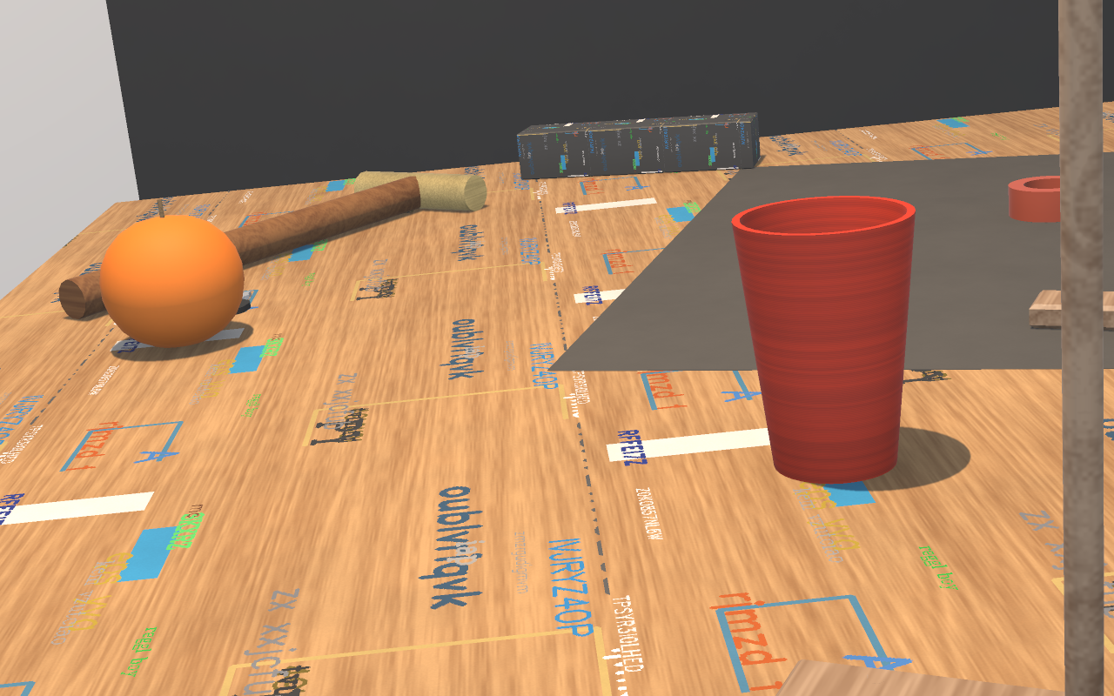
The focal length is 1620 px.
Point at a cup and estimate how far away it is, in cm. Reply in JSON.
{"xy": [828, 330], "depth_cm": 59.0}
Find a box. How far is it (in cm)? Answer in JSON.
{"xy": [640, 146], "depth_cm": 127.7}
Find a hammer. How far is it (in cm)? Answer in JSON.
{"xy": [319, 222], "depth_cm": 113.2}
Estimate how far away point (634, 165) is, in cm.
128.2
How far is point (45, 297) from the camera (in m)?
1.056
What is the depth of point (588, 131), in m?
1.283
